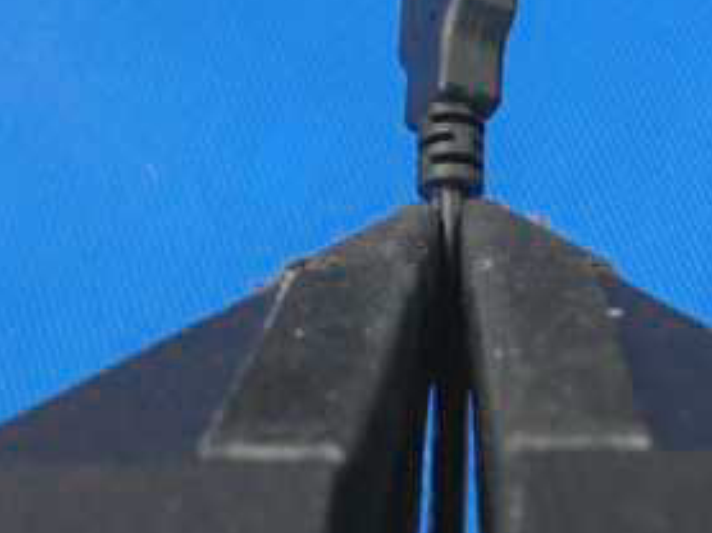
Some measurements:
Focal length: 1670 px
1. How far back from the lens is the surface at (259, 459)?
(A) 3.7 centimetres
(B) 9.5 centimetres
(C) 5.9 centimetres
(B)
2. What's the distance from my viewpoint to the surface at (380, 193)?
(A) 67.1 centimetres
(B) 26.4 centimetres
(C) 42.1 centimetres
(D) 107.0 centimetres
(B)
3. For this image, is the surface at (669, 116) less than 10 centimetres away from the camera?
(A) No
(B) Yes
(A)
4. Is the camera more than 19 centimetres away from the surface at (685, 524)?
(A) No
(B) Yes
(A)
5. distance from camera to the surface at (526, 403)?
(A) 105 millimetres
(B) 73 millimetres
(A)
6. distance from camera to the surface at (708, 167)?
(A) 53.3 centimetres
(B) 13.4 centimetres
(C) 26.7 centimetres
(C)
